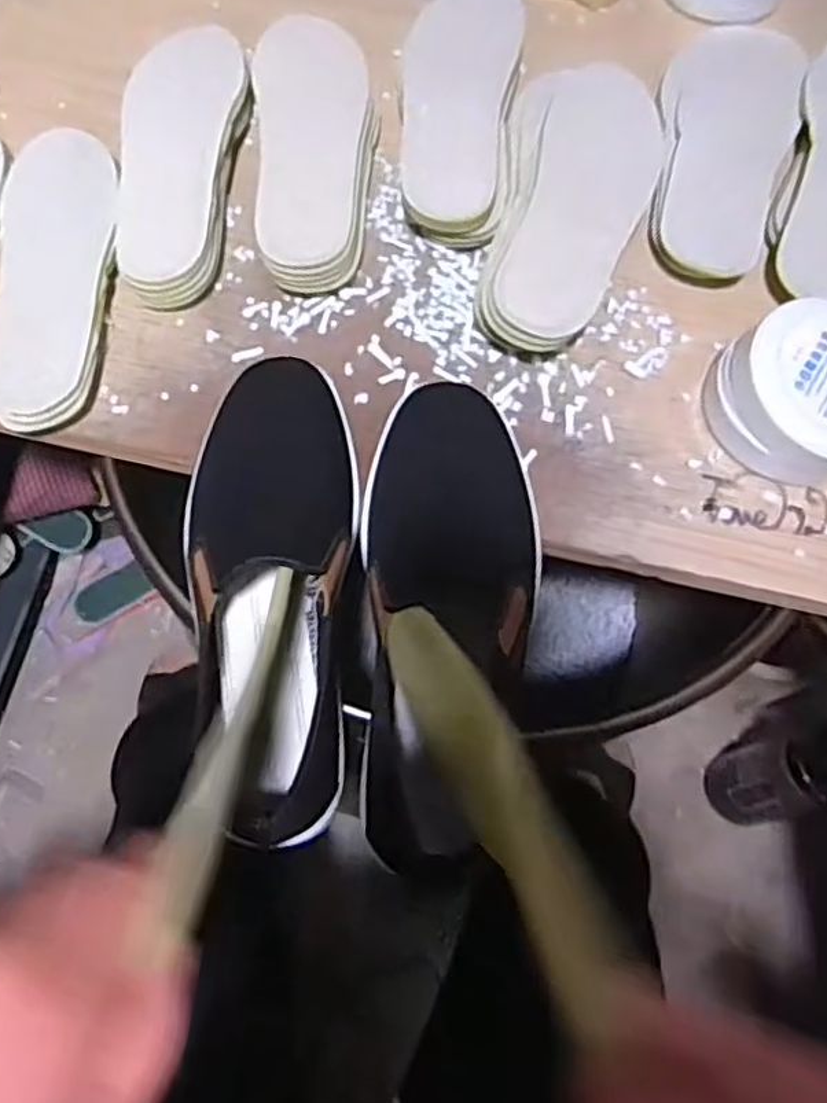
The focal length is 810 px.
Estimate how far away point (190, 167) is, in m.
0.57
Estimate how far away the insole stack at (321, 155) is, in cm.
59.6
